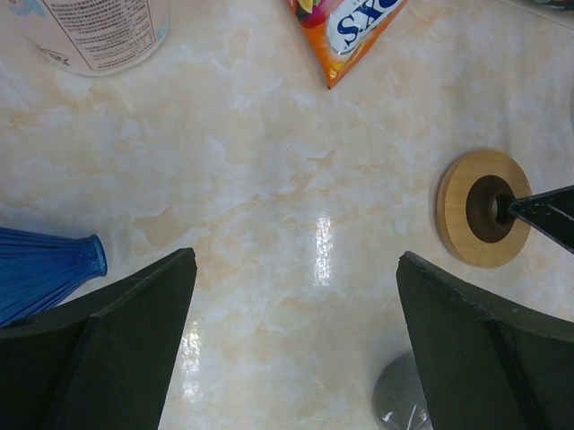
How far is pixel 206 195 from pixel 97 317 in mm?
213

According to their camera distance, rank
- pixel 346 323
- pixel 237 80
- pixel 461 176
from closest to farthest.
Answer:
pixel 237 80
pixel 346 323
pixel 461 176

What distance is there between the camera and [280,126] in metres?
0.30

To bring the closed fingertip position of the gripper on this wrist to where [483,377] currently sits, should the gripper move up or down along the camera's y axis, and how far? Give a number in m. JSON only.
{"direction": "down", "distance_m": 0.018}

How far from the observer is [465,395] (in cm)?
8.8

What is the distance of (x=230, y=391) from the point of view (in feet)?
0.97

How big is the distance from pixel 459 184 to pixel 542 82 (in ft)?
0.56

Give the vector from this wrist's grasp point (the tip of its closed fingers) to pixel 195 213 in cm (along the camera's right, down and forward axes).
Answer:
(-7.8, -2.1, 13.5)

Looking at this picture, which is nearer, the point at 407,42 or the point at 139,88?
the point at 139,88

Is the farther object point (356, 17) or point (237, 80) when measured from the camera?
point (237, 80)

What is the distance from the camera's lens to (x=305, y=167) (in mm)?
310

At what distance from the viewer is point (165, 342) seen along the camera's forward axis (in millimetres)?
118

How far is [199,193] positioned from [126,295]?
7.73 inches

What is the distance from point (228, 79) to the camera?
0.950 feet

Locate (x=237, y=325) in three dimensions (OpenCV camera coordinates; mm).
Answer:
(-46, 93, 295)

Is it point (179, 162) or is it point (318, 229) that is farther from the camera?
point (318, 229)

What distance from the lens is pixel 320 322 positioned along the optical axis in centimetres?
31.6

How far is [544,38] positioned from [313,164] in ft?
1.03

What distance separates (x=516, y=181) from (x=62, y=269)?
0.42 m

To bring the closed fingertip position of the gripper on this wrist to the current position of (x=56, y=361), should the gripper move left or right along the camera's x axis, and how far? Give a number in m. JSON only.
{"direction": "left", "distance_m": 0.045}

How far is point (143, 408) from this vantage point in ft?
0.34

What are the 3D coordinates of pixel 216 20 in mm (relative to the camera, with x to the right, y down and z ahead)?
(-62, -161, 286)

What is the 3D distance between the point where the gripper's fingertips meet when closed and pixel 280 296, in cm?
16.5

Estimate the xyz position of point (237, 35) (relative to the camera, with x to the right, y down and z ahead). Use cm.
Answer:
(-4.5, -15.1, 29.1)

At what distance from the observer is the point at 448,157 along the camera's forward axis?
1.159 ft

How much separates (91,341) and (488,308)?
93 millimetres

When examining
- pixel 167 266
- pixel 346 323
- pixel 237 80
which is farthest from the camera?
pixel 346 323
